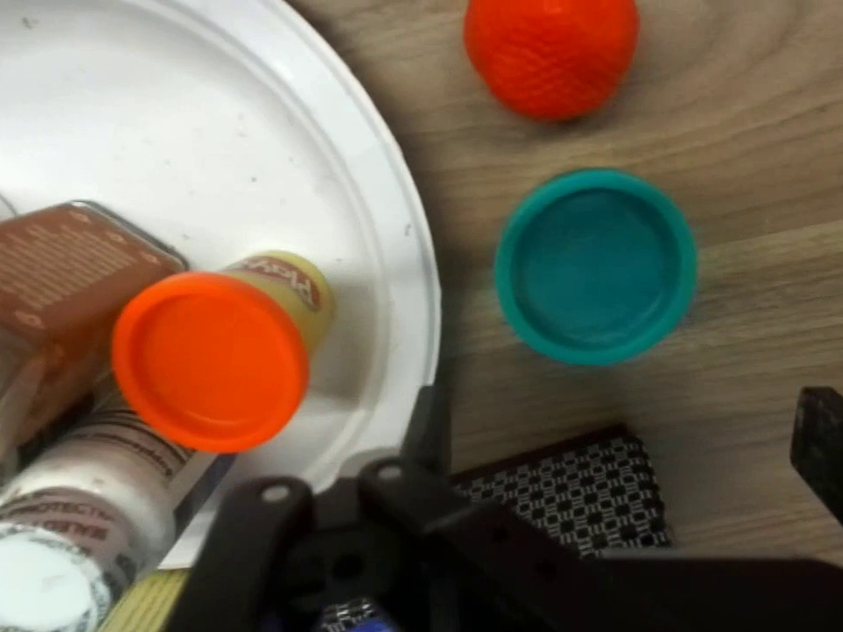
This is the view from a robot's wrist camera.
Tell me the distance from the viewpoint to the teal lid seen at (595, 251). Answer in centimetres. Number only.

16.6

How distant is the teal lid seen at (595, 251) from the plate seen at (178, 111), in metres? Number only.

0.138

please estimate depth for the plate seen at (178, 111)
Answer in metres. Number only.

0.200

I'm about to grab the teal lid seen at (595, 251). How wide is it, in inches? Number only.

2.0

